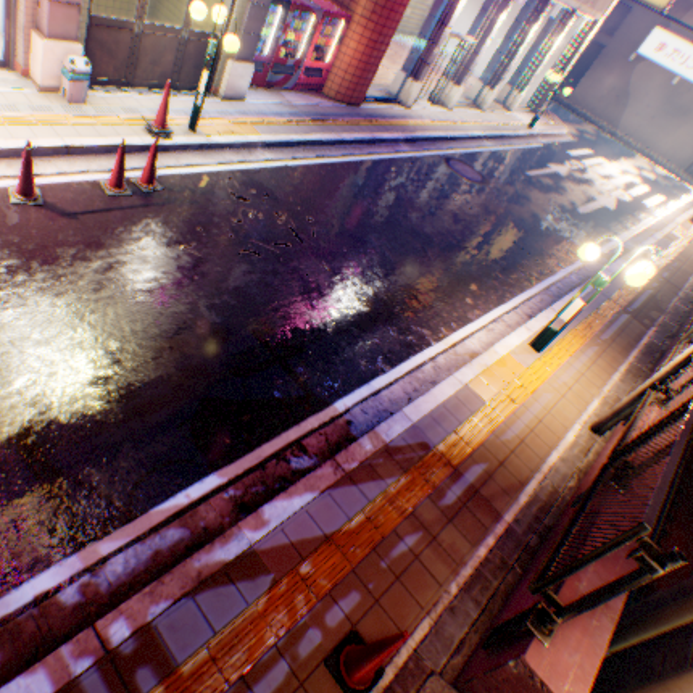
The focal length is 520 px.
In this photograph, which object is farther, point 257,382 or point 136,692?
point 257,382

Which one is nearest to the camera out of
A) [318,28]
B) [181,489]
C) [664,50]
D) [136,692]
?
[136,692]

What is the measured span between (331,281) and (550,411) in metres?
3.90

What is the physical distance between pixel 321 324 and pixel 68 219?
3.83 meters

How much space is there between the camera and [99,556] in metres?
4.22

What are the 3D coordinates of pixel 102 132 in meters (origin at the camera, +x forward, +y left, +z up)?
(8.11, 4.12, 3.61)

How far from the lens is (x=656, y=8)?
836 inches

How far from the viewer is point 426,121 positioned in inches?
655

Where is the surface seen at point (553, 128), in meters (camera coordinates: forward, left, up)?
(24.73, -9.64, 10.36)

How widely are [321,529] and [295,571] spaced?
508 millimetres

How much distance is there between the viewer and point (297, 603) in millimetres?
4528

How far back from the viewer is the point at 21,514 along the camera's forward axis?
4.13 m

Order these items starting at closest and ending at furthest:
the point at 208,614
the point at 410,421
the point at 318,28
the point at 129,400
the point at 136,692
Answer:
the point at 136,692, the point at 208,614, the point at 129,400, the point at 410,421, the point at 318,28

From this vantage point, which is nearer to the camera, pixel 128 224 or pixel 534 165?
pixel 128 224

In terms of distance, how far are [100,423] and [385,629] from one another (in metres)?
3.27

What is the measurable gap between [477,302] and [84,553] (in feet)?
26.1

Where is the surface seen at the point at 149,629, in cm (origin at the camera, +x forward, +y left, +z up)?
(388, 149, -211)

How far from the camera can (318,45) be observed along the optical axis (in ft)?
42.5

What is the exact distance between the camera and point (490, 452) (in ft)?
22.9

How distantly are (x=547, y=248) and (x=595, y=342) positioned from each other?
398 centimetres

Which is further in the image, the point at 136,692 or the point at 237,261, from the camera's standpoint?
the point at 237,261

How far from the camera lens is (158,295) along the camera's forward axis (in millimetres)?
6491

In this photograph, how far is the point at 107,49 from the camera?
8629 millimetres
